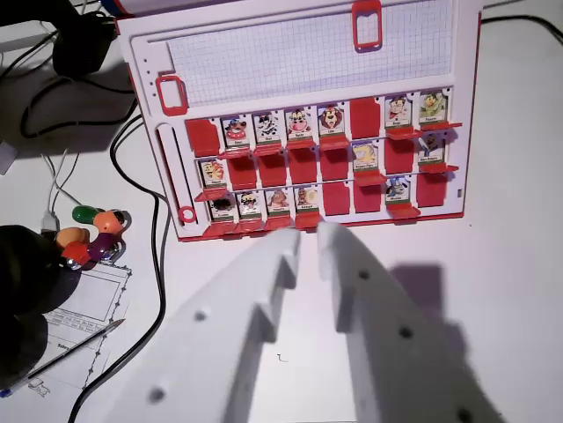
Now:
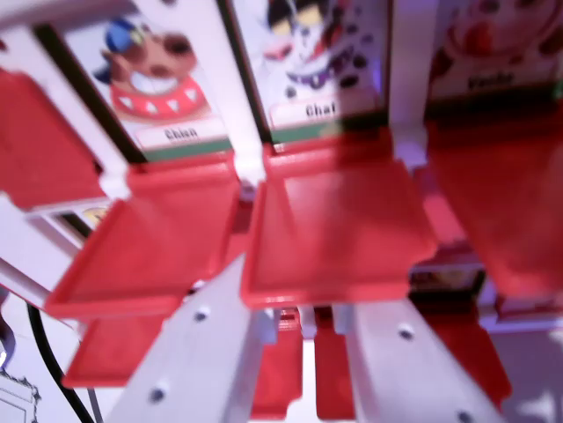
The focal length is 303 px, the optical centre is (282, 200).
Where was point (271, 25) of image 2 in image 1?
[260, 122]
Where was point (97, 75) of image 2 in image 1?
[225, 128]
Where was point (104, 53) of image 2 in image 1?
[229, 124]
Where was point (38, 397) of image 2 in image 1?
[130, 274]
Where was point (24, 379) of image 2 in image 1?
[124, 266]
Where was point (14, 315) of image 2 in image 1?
[129, 235]
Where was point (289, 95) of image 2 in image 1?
[262, 135]
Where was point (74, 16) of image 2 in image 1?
[227, 117]
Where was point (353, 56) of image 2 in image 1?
[274, 128]
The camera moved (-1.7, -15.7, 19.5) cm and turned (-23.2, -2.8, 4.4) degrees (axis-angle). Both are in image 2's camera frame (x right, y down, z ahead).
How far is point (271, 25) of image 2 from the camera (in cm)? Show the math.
Same point in image 1: (260, 122)
Lens distortion: small
Without the rotation = (260, 122) rotated by (23.2, 2.8, -4.4) degrees = (259, -31)
Shift in y = -31 - 25 = -56 px
Pixels from centre = -31 - 200 = -231 px
Depth = (focal length * move down - pixels from centre * move ahead) / shift = (303 * (-15.7) - (-231) * 19.5) / (-56) = (-4757.1 - (-4504.5)) / (-56) = -252.6 / (-56) = 4.5 cm
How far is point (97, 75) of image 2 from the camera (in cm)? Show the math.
Same point in image 1: (225, 128)
Lens distortion: small
Without the rotation = (225, 128) rotated by (23.2, 2.8, -4.4) degrees = (219, -18)
Shift in x = 219 - 97 = 122 px
Pixels from centre = 219 - 282 = -63 px
Depth = (focal length * move right - pixels from centre * move ahead) / shift = (303 * (-1.7) - (-63) * 19.5) / 122 = (-515.1 - (-1228.5)) / 122 = 713.4 / 122 = 5.8 cm
